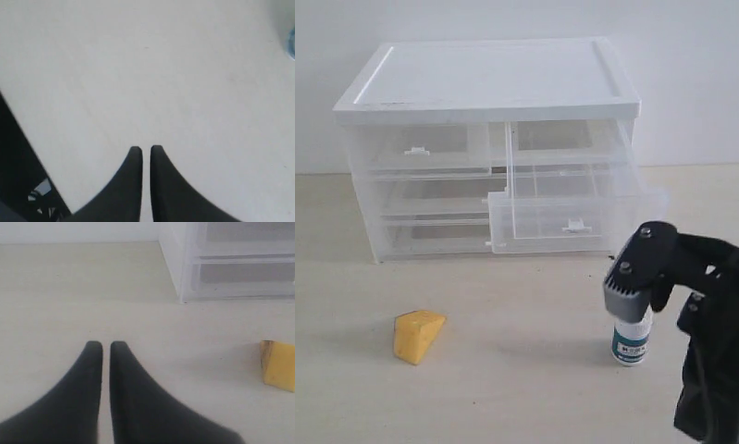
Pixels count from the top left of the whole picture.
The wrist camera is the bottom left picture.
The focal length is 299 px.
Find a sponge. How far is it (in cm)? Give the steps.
Location: (281, 364)
Opposite edges: (275, 387), (284, 343)
Span in the image = √((284 - 275)² + (387 - 343)²) = 45 px
Real span ≈ 5.1 cm
Distance = focal length · real span / span in the image = 299 · 5.1 / 45 = 33.9 cm
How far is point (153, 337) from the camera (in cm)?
41.1
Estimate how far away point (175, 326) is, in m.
0.43
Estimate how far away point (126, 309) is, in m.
0.47
